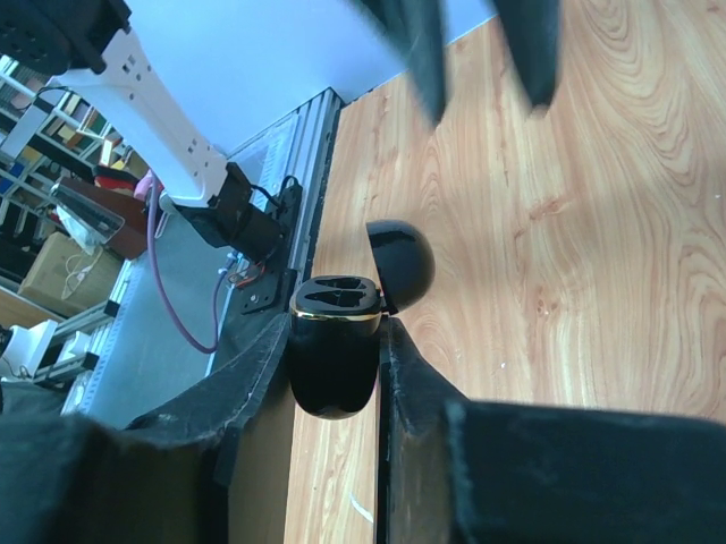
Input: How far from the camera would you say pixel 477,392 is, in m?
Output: 0.376 m, roughly.
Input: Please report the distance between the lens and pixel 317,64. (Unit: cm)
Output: I'd say 78.1 cm.
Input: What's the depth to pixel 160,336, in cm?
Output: The depth is 77.0 cm.
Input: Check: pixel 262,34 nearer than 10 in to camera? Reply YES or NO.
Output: NO.
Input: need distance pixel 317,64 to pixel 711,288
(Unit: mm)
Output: Around 656 mm, point to point.
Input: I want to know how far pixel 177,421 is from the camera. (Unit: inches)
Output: I'd say 2.7 in.
